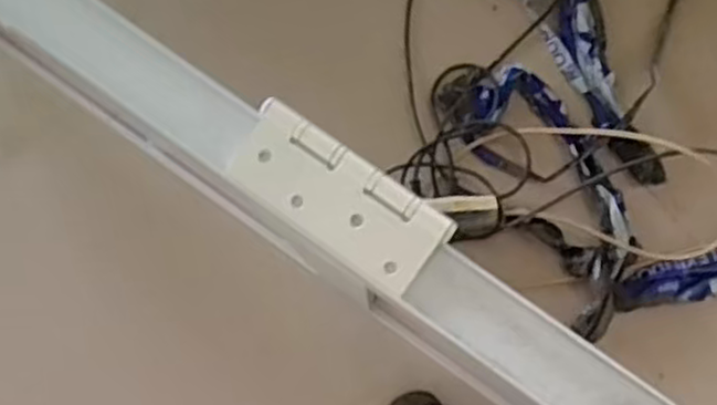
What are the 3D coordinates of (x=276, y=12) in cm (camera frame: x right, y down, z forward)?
(-16.3, -37.9, 164.4)

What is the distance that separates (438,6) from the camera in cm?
122.3

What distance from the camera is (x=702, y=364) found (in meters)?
1.14

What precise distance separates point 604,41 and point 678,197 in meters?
0.25

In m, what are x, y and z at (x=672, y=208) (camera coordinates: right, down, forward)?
(0.444, 0.009, 1.179)

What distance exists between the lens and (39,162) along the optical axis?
1.27 m

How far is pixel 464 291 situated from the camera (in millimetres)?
380

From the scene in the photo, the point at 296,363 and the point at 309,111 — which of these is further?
the point at 309,111

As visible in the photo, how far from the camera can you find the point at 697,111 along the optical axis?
118.9cm

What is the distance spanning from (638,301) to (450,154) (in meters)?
0.33

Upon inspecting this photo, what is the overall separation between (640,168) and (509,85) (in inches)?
8.62

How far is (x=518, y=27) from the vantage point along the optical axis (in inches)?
48.08

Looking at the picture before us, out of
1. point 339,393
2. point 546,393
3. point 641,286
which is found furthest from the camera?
point 339,393

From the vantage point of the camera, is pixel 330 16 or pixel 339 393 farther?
pixel 330 16

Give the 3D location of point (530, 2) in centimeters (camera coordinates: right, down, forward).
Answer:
(25.4, -29.4, 122.2)

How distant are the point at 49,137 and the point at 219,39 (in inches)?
16.58

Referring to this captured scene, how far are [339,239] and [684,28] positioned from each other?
1.00m

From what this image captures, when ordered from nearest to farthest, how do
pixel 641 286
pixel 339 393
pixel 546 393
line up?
1. pixel 546 393
2. pixel 641 286
3. pixel 339 393

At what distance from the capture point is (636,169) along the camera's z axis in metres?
1.18

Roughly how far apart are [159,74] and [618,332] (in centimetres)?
89.3

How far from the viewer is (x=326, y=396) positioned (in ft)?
4.70

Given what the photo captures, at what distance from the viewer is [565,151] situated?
1171mm
